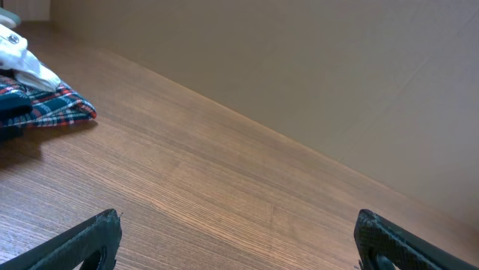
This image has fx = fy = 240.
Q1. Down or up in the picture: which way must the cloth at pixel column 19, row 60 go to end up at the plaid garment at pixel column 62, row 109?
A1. Down

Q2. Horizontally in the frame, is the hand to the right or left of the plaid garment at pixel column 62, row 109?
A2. Right

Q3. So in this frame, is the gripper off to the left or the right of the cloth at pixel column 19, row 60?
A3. Right

